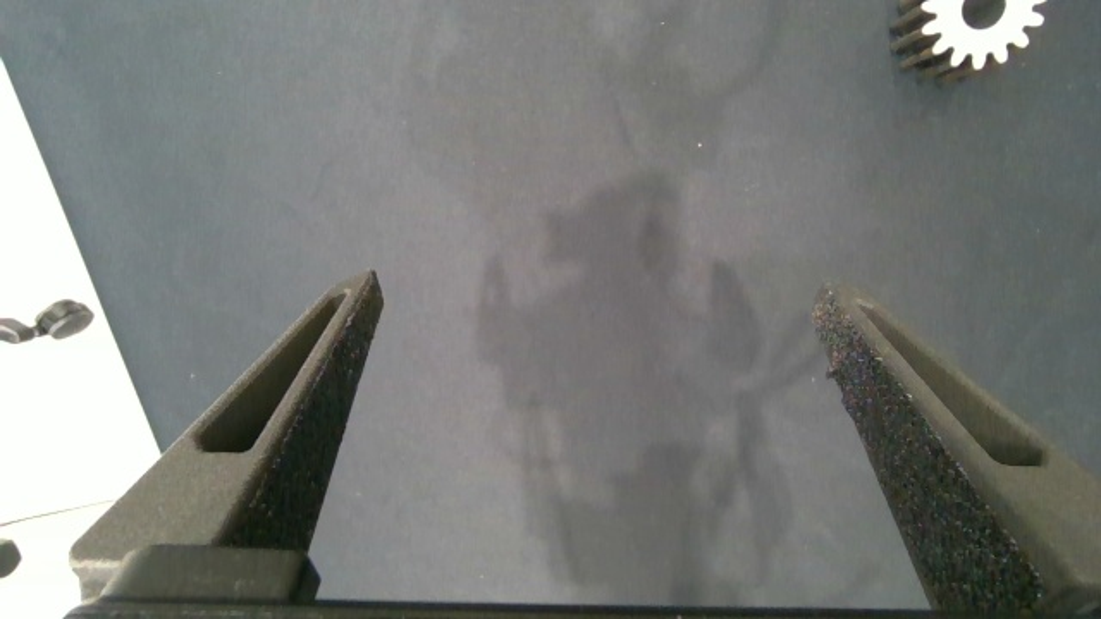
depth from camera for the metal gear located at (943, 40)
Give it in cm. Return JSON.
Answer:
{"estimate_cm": 20.7}
